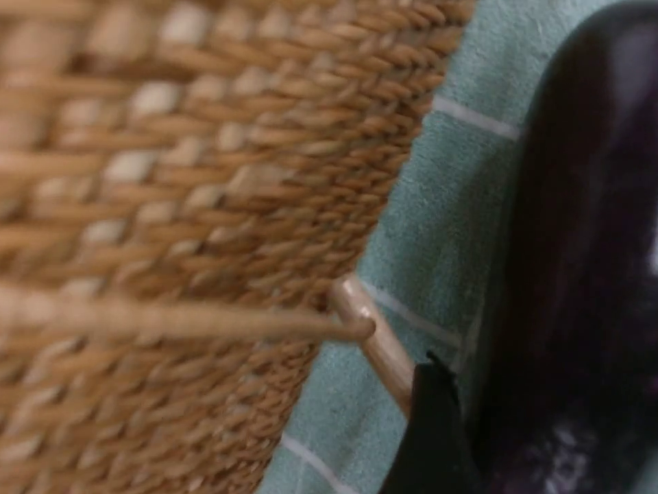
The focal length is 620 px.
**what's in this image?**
A close-up of a brown woven basket and a big shiny dark purple object on a blue-green cloth with pale lines.

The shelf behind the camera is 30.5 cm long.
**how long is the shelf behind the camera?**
The shelf is 30.5 cm long.

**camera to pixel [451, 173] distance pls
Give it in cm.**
about 14.8 centimetres

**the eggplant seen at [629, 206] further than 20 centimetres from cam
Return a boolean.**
false

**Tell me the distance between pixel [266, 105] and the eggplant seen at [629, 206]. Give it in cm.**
about 5.5 centimetres

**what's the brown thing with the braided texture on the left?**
It's a woven wicker-style basket.

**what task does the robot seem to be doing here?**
Possibly moving an eggplant to or from a basket

